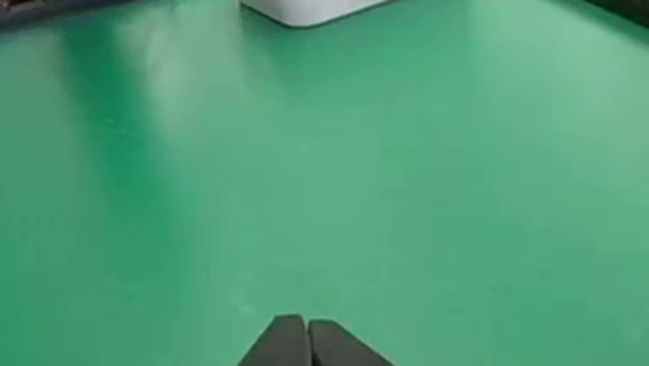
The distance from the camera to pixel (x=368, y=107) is 17.0 inches.
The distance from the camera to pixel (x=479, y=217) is 12.9 inches.
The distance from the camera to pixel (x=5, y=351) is 10.9 inches.
